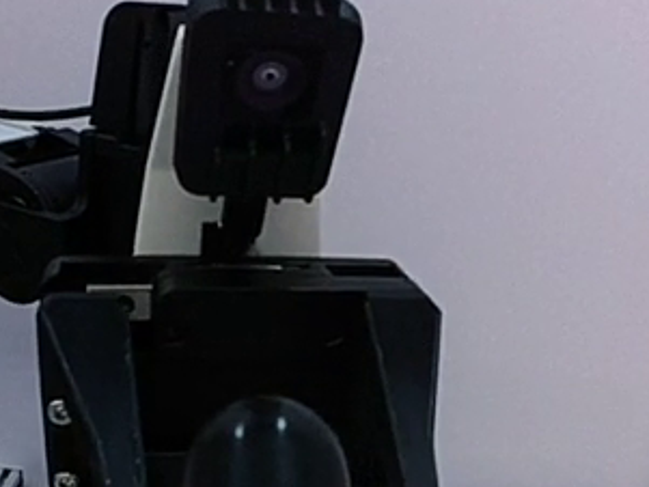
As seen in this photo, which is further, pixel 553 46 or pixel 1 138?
pixel 553 46

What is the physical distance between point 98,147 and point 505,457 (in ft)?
1.97

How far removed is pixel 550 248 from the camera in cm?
67.0

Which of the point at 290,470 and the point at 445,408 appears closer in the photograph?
the point at 290,470

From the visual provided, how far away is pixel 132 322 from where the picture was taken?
17.5 centimetres

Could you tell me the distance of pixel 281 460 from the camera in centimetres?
8.9

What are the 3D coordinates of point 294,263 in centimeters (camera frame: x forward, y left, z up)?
(20.2, 0.8, -0.6)

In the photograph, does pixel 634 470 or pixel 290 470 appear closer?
pixel 290 470

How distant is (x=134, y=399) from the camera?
0.479 ft

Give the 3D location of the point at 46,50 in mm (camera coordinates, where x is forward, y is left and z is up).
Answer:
(595, 237, 173)

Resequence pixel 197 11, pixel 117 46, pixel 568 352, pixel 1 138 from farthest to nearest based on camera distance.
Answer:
pixel 568 352
pixel 1 138
pixel 117 46
pixel 197 11

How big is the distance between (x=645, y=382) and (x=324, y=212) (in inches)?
15.07

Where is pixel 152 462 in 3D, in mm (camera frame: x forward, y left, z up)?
(187, 46, -58)

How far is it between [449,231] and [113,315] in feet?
1.72

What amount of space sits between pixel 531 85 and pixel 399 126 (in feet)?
0.41

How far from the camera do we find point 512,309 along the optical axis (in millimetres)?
684

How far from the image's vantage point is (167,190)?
0.19 m

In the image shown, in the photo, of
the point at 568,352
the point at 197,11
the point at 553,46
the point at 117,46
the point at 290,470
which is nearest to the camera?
the point at 290,470

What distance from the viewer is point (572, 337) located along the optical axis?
2.284ft

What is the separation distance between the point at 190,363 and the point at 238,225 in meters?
0.04

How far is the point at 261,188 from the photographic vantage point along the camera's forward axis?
0.543 ft

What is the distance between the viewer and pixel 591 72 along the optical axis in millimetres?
624

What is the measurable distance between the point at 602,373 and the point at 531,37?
33.9cm
